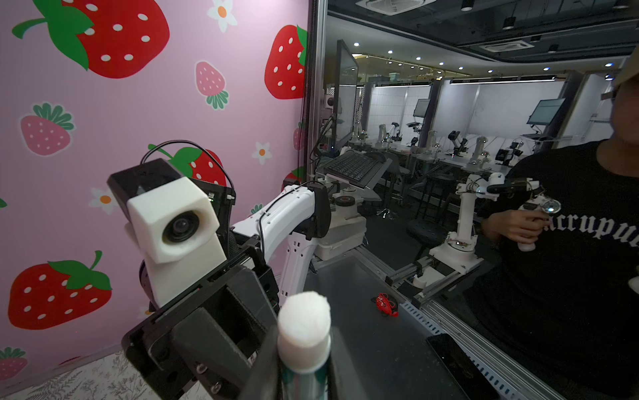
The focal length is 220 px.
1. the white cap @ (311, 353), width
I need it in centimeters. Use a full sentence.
Side to side, the width of the white cap @ (311, 353) is about 1.6 cm.
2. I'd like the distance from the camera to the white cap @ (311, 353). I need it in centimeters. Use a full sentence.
The range from the camera to the white cap @ (311, 353) is 6.7 cm.
